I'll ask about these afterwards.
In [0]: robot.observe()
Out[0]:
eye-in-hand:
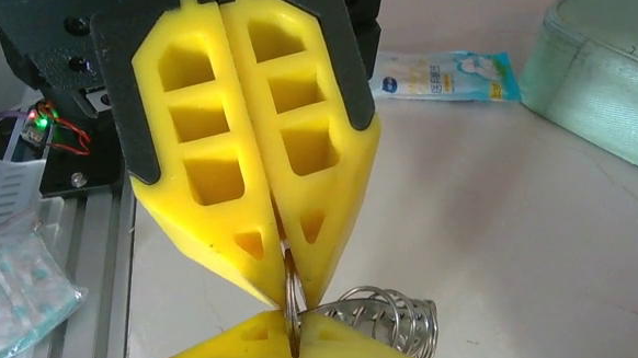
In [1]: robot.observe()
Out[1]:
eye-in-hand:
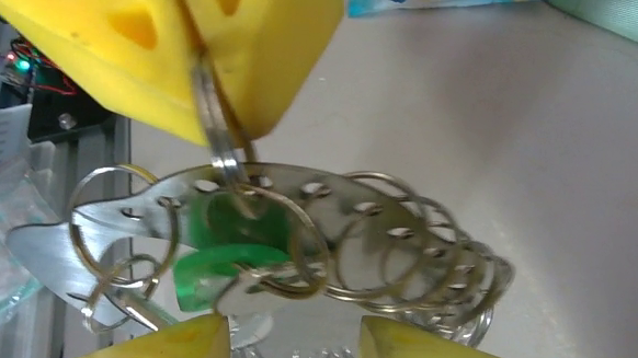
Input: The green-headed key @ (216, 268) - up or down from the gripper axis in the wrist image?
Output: up
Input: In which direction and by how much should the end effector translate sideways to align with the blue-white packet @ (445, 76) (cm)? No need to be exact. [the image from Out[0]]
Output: right: 16 centimeters
